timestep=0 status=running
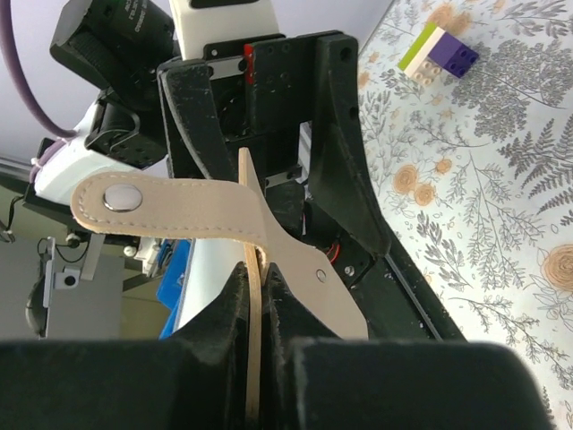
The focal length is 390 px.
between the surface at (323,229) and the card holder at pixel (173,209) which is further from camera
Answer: The surface at (323,229)
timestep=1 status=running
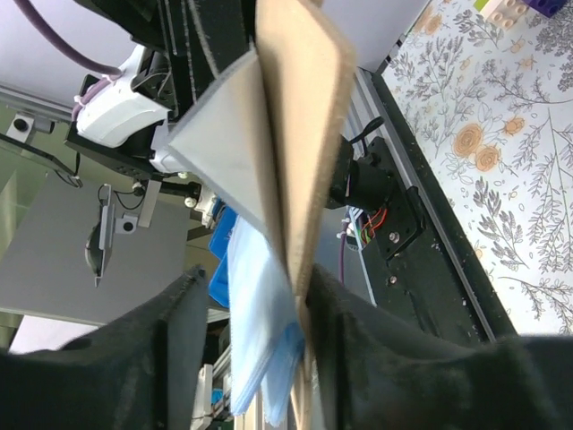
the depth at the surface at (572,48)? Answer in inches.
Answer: 14.7 inches
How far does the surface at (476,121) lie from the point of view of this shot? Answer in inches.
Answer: 17.8 inches
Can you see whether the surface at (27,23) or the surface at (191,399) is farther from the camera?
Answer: The surface at (27,23)
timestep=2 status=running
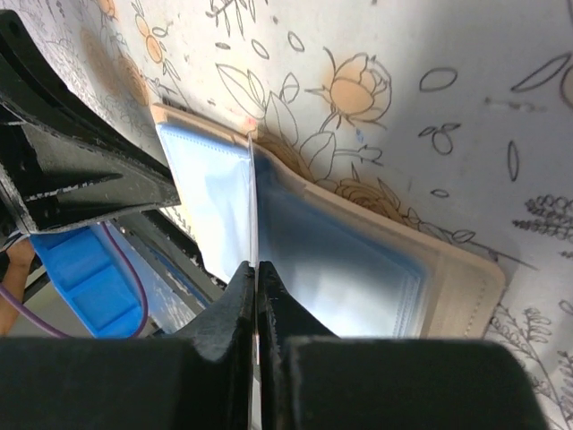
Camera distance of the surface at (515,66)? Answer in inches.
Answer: 2.7 inches
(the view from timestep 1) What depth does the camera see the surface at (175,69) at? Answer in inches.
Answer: 7.4 inches
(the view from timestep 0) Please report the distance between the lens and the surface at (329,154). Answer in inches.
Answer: 9.1 inches
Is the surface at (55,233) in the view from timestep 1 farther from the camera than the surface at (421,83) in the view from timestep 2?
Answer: Yes
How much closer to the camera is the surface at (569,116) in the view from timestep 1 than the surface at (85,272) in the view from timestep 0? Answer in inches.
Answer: 19.3 inches
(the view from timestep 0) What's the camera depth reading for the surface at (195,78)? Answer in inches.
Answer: 7.0 inches
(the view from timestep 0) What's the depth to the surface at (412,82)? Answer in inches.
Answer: 21.6 inches
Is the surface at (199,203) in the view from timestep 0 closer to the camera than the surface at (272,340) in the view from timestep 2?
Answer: No
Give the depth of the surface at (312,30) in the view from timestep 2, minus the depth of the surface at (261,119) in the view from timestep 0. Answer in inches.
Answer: -4.9 inches
